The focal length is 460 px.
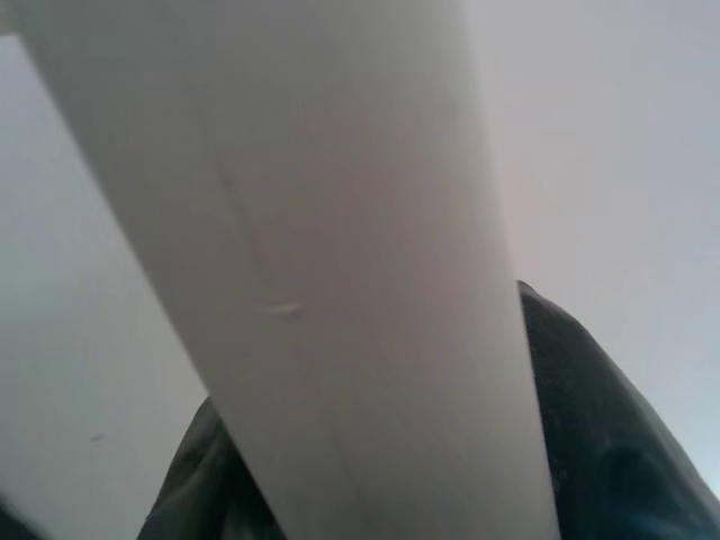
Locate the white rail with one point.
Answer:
[314,225]

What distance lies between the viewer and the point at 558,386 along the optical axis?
64mm

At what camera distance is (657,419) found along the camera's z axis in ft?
0.206

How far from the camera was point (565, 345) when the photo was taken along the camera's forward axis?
6.8 cm
